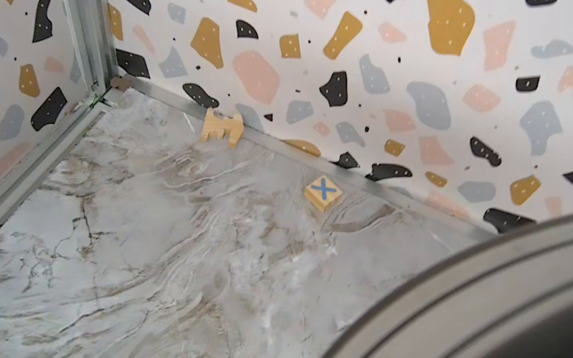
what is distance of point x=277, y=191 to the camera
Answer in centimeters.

Approximately 49.2 cm.

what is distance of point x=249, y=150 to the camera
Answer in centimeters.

Approximately 52.1 cm.

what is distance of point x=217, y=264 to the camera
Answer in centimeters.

Approximately 42.2 cm.

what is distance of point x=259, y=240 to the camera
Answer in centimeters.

Approximately 44.7 cm.

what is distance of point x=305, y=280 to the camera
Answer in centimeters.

Approximately 42.9 cm.

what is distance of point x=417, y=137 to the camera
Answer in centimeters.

Approximately 49.6 cm.

